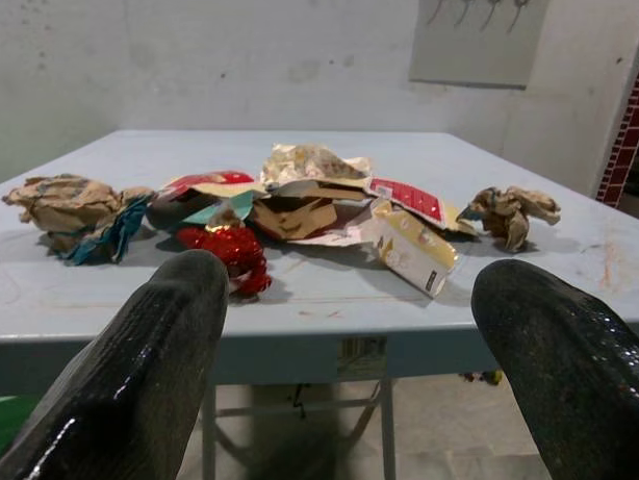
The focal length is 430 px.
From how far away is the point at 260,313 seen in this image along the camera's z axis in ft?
0.96

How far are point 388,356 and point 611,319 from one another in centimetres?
23.4

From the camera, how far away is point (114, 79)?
94.1 centimetres

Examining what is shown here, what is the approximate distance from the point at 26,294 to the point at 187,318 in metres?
0.29

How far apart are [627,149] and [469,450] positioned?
923 mm

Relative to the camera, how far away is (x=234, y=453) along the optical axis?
1066 mm

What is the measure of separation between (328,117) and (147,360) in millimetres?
1017

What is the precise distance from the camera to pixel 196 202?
39.5 centimetres

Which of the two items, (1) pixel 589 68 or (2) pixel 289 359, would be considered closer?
(2) pixel 289 359

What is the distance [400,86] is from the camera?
1.02m

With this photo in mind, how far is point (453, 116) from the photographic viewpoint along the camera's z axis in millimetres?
1060

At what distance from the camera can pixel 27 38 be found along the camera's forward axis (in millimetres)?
895

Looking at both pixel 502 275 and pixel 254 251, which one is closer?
pixel 502 275

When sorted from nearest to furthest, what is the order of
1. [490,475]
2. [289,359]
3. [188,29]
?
[289,359]
[188,29]
[490,475]

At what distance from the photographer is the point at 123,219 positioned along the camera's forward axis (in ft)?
1.11

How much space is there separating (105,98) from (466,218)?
0.88 m

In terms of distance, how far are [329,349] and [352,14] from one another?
886 mm

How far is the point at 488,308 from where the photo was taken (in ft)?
0.32

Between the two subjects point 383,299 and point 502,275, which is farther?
point 383,299

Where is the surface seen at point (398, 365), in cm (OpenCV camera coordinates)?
(5.6, 8.9, 29.6)

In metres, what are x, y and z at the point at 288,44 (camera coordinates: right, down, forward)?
(-0.070, -0.450, 0.955)

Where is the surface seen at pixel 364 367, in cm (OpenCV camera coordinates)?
(3.2, 8.9, 29.4)

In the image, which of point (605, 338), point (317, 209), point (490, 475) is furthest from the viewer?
point (490, 475)
